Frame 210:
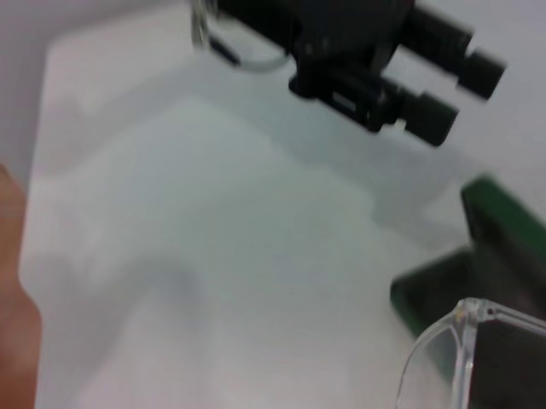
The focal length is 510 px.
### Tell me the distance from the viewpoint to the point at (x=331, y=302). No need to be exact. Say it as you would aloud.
Thirty-four centimetres.

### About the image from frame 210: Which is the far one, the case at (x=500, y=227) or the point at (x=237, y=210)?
The point at (x=237, y=210).

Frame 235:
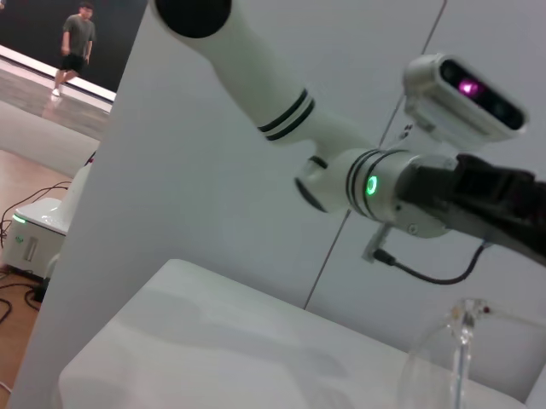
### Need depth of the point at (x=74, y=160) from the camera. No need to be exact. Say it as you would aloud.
Three hundred six centimetres.

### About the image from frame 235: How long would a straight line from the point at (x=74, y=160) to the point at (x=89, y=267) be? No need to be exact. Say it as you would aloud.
Two hundred forty-nine centimetres.

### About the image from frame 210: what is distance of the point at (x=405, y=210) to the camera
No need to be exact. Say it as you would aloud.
Thirty-nine centimetres.

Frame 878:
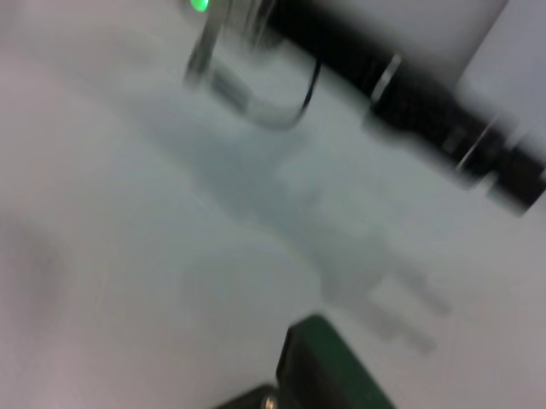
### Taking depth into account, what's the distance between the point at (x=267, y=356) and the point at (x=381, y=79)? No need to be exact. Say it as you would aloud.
Seventeen centimetres.

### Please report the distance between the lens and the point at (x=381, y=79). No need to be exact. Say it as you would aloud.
Twenty-five centimetres.

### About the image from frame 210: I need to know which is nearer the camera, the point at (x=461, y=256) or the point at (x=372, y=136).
The point at (x=461, y=256).

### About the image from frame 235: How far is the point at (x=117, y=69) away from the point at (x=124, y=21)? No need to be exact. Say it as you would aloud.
Thirty-six centimetres.

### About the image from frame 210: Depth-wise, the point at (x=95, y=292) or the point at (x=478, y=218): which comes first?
The point at (x=478, y=218).

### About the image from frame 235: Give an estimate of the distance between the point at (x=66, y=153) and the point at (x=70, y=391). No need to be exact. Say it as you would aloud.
Two hundred ninety-four centimetres.

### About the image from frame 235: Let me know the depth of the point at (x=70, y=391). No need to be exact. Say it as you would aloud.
Thirty-eight centimetres.

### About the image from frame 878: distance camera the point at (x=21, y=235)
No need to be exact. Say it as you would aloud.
Thirty centimetres.

